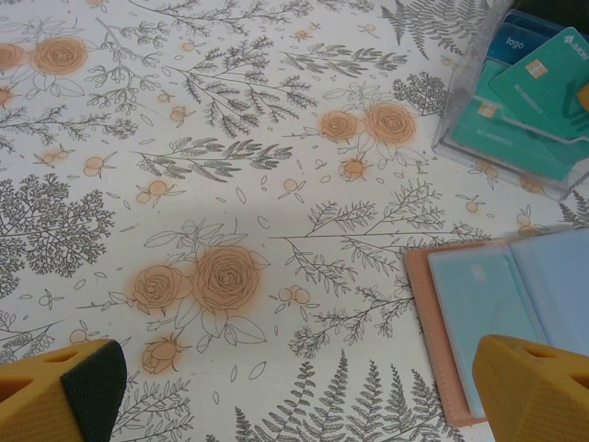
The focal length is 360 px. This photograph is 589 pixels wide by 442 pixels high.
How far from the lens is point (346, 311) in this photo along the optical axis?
22.4cm

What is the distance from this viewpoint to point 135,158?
25.1 cm

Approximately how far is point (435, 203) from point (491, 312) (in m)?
0.082

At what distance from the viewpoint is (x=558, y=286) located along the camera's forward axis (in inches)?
9.19

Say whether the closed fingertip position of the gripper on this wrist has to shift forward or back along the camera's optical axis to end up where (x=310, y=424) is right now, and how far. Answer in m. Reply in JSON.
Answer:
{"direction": "forward", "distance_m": 0.105}

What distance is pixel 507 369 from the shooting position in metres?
0.080

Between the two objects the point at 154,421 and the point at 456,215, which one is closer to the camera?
the point at 154,421

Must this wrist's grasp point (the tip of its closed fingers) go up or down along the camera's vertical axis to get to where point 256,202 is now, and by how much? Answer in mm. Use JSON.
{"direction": "up", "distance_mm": 48}

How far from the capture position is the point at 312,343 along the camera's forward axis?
0.215m

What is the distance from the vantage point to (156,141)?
10.13 inches

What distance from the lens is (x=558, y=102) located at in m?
0.242

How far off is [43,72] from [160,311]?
207 millimetres

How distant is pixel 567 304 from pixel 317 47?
266 millimetres

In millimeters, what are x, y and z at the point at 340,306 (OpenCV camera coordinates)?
(31, 53, 225)

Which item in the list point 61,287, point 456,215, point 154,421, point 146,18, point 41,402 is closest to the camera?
point 41,402

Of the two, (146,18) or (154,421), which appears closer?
(154,421)

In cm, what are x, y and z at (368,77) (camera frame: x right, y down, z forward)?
(6.5, -11.9, 30.0)

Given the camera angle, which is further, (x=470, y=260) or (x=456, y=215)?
(x=456, y=215)

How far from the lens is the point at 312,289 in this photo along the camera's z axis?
228 mm

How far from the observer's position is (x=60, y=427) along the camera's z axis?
71 millimetres

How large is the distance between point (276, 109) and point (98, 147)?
13.1 cm

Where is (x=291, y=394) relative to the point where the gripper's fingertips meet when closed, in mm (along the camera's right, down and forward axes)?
(-2, 63, 110)

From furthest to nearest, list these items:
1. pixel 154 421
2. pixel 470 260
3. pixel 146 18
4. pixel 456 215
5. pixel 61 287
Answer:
1. pixel 146 18
2. pixel 456 215
3. pixel 470 260
4. pixel 61 287
5. pixel 154 421

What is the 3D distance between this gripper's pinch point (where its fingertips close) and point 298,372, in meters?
0.126

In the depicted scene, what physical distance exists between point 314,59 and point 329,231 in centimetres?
15.4

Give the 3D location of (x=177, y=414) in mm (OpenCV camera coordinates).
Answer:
(-61, 105, 194)

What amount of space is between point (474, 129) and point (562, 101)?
2.15 inches
